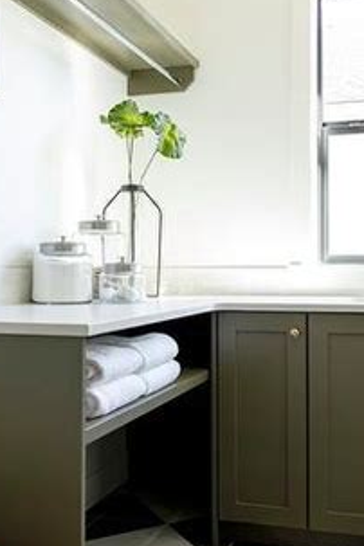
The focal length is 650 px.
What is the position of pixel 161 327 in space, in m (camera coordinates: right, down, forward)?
(-0.08, 0.21, 2.63)

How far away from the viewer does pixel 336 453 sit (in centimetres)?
224

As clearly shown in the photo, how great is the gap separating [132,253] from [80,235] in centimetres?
34

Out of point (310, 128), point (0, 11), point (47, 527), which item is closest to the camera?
point (47, 527)

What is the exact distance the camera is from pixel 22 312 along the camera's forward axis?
179 cm

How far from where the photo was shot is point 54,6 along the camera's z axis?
2.35 meters

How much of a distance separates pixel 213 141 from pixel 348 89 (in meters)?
0.66

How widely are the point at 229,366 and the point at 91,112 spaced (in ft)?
4.02

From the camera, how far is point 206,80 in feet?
10.0

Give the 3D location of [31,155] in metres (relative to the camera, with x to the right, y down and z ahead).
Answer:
(-0.52, -0.41, 2.34)

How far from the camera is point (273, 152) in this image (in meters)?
2.95

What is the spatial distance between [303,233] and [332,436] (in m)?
0.99

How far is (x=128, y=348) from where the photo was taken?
1.84 meters

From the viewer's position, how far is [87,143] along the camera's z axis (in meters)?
2.75

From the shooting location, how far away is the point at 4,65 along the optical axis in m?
2.18

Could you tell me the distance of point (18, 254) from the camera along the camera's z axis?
2.25 m

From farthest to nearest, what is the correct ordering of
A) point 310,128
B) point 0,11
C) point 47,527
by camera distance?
point 310,128, point 0,11, point 47,527

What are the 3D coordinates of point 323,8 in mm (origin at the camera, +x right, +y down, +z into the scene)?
(659, -1233, 2966)

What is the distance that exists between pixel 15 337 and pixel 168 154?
1.36 m

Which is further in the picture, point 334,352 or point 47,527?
point 334,352

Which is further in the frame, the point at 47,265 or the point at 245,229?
the point at 245,229

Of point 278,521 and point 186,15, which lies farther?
point 186,15

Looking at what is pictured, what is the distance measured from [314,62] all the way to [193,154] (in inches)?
27.4
